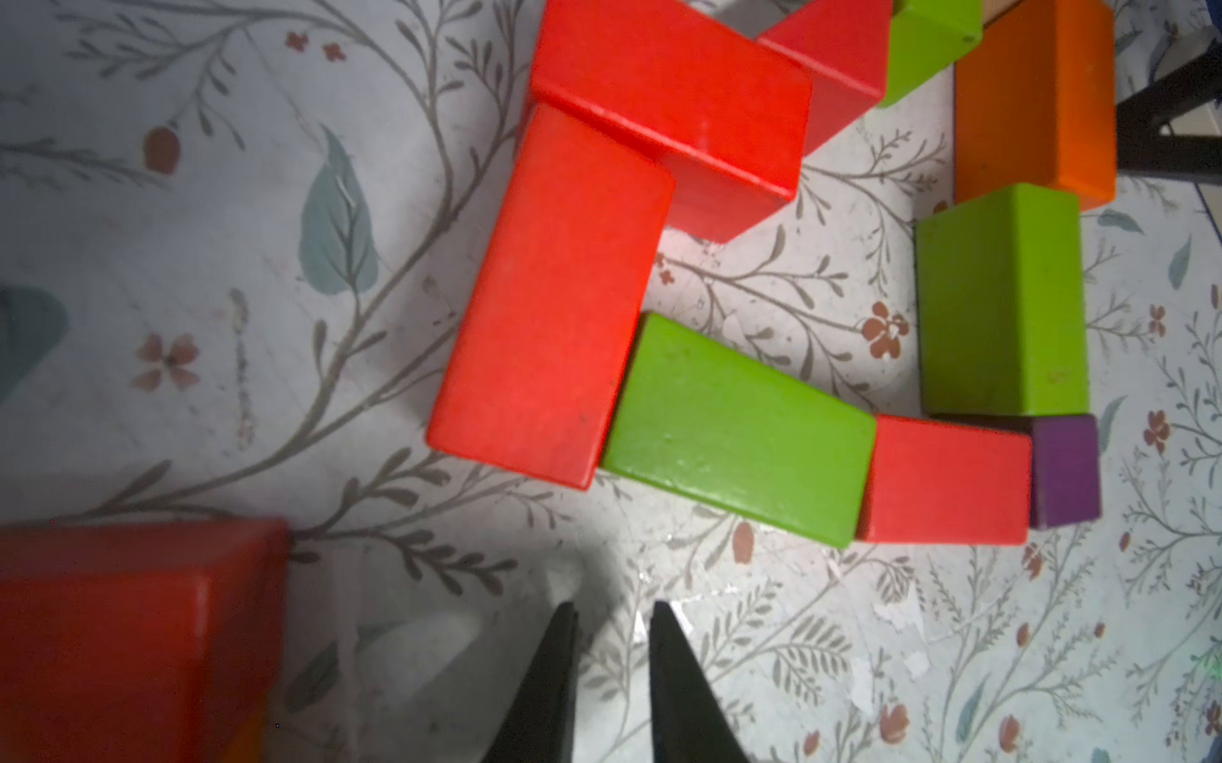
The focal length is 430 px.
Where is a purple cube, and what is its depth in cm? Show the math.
Location: (1064, 470)
Edge pixels: (1060, 417), (1067, 524)
Apparent size = √((1067 − 1060)² + (524 − 417)²) = 107 px
True size ≈ 2.9 cm
Distance from the camera = focal length × true size ÷ apparent size = 430 × 2.9 ÷ 107 = 11.7 cm
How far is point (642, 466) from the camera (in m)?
0.08
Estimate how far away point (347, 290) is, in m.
0.09
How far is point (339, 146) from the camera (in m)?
0.09
